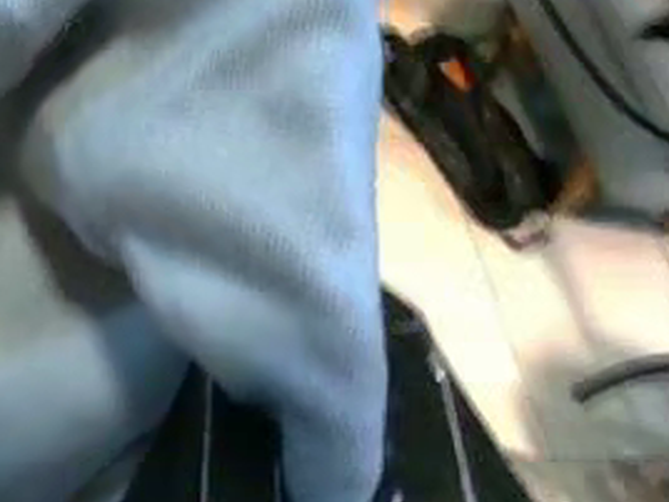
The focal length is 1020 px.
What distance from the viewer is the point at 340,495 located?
2.93 inches

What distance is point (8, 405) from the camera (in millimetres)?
100

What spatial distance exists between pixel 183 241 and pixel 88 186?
0.012m

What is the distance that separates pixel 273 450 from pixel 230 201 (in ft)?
0.062

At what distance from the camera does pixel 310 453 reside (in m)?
0.074

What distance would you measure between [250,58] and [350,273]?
0.018m

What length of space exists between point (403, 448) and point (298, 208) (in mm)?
20

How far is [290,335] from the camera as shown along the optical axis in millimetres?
72

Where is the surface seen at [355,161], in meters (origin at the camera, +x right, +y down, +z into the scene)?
(0.001, -0.007, 0.076)

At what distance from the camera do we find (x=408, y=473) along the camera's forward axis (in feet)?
0.247

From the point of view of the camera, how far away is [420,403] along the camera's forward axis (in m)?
0.082

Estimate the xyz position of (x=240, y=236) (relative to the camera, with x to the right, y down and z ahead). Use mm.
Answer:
(-7, -1, 73)

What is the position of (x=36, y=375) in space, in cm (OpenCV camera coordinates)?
(-3.0, 1.2, 9.9)

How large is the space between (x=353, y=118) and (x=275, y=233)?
1.1 centimetres

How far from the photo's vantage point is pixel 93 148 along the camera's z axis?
0.082m

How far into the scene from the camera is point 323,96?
0.074m

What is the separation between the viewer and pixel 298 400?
73mm
